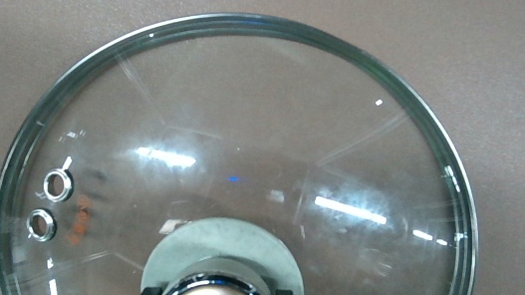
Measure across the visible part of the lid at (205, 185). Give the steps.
Real size ≈ 22.8 cm
Opposite edges: (1, 174), (471, 201)
Apparent size = sqrt((471 - 1)^2 + (201 - 174)^2) = 471 px
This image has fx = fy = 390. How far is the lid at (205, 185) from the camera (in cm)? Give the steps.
Distance = focal length * real size / apparent size = 390 * 22.8 / 471 = 18.9 cm
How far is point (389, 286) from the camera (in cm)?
19.0
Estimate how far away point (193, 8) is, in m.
0.178
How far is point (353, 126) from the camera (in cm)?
17.8
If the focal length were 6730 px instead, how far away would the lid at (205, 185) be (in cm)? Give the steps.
Distance = focal length * real size / apparent size = 6730 * 22.8 / 471 = 325.8 cm
